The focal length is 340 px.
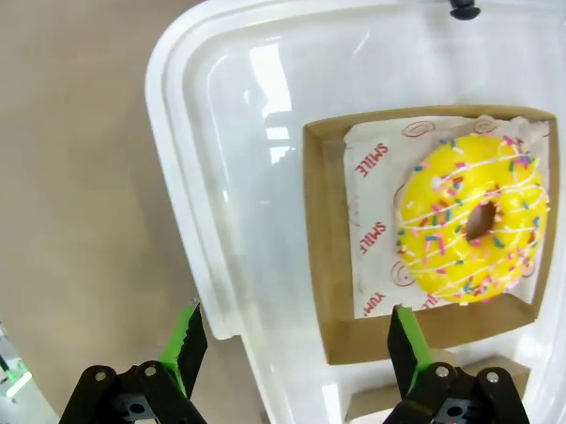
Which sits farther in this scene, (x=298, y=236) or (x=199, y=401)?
(x=199, y=401)

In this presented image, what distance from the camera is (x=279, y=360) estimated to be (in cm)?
21.3

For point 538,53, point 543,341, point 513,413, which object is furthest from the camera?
point 543,341

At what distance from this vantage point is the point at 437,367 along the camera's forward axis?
0.097m

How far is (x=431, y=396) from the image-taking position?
0.083 metres

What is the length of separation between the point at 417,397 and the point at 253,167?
133 mm

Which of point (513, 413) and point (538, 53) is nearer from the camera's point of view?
point (513, 413)

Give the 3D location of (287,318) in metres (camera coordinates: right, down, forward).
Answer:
(0.003, 0.066, 0.204)

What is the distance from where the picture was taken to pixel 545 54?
15.0cm

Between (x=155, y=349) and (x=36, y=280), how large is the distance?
11.3 cm

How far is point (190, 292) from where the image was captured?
0.212 m

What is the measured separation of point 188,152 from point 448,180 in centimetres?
12.5

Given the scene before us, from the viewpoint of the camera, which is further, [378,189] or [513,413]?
[378,189]

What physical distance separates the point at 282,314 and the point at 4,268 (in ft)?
0.778

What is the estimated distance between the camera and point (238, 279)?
0.191 metres

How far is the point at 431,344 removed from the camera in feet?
0.586

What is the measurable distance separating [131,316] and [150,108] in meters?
0.149

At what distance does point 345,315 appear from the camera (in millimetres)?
200

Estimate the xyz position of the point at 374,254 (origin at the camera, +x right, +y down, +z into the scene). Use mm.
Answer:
(52, 24, 191)

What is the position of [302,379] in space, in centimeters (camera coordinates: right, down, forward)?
(1.4, 11.6, 21.8)

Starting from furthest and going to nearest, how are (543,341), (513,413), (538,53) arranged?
(543,341) > (538,53) > (513,413)

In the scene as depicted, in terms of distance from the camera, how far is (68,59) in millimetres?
171

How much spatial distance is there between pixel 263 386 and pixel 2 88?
283 millimetres
